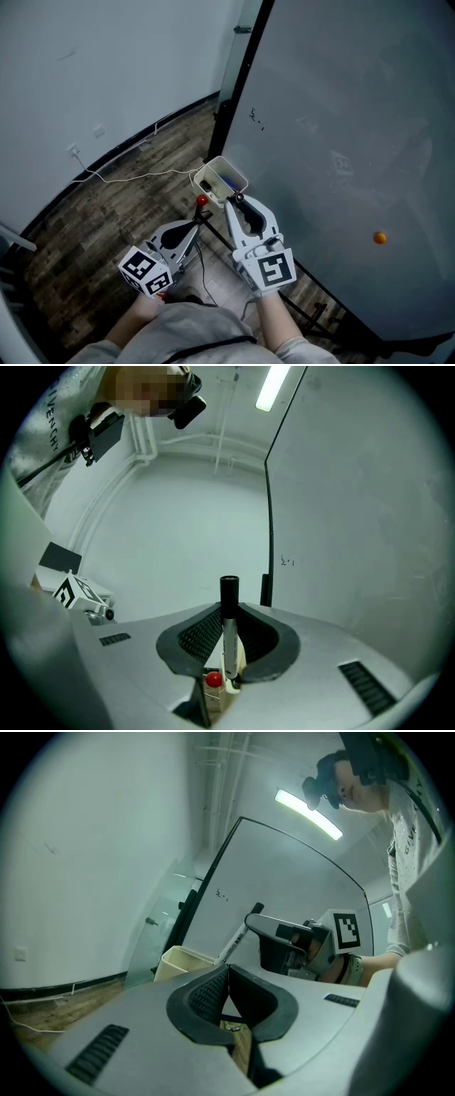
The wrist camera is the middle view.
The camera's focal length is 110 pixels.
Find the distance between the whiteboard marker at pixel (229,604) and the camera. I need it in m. The whiteboard marker at pixel (229,604) sits about 0.10 metres away.
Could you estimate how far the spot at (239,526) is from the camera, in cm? The spot at (239,526) sits about 167 centimetres away.
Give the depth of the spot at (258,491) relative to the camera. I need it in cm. 209 centimetres or so.
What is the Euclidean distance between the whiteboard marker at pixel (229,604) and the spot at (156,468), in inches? 113 inches
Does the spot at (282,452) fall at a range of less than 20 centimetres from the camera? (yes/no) no
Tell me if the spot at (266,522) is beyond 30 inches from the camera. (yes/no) yes
